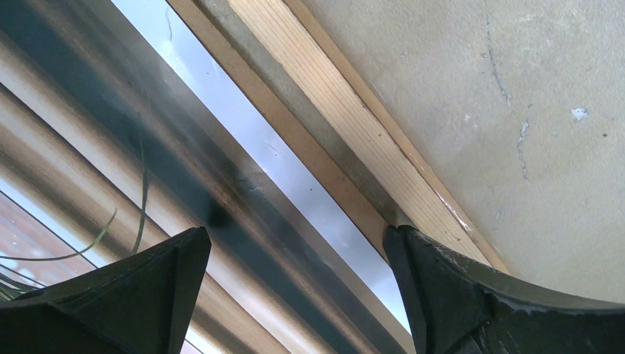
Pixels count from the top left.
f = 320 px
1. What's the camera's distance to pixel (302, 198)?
148 millimeters
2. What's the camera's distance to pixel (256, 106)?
133 millimeters
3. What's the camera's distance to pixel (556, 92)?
127 millimeters
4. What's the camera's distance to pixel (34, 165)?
150 millimeters
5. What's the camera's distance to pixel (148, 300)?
96 millimeters
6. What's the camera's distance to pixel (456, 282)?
89 millimeters
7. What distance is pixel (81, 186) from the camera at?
153 millimeters
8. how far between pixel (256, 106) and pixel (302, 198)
46 millimeters
